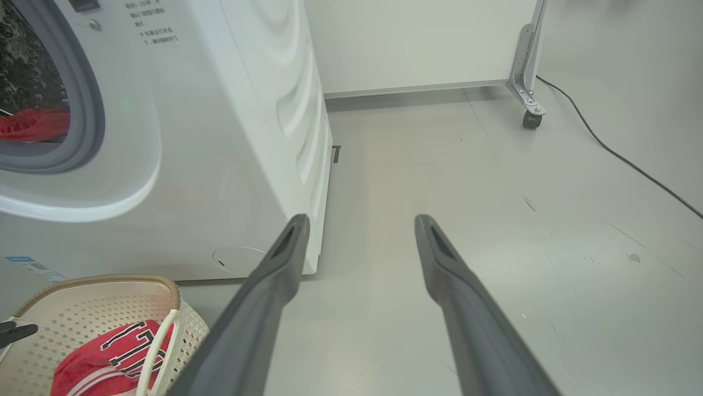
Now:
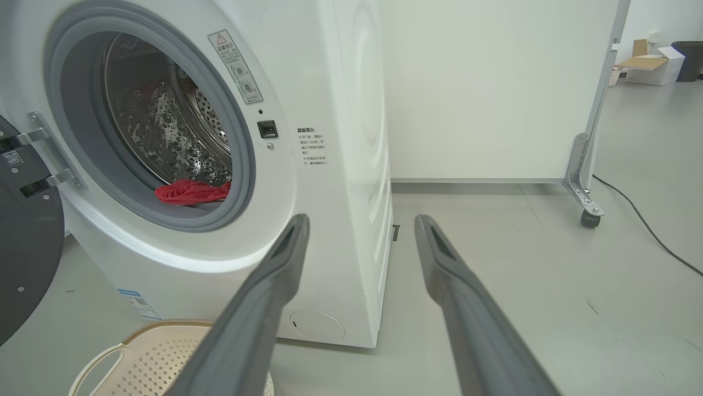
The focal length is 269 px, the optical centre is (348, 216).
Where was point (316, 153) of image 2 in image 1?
[156, 24]
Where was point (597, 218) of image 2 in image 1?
[539, 117]
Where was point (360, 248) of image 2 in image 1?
[265, 165]
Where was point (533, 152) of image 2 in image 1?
[477, 49]
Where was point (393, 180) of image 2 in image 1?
[328, 95]
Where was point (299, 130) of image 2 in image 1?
out of view
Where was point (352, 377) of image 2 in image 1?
[294, 307]
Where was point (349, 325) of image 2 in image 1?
hidden
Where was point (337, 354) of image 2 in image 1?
hidden
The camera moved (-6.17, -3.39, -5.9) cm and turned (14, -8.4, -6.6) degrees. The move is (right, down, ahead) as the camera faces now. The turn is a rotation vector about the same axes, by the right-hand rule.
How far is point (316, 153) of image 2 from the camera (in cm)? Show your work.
In image 1: (156, 24)
Lens distortion: small
Corrected for the turn = (156, 24) rotated by (-14, 8.4, 6.6) degrees = (244, 106)
Parallax in x = 244 - 316 = -72 px
Pixels from centre = 244 - 348 = -104 px
Depth = (focal length × move right - pixels from centre × move ahead) / parallax = (269 × (-6.17) - (-104) × (-5.9)) / (-72) = (-1659.73 - 613.6) / (-72) = -2273.33 / (-72) = 31.6 cm
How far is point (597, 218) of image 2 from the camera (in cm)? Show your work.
In image 1: (539, 117)
Lens distortion: too large to triangulate
Estimated depth ≈ 71.0 cm
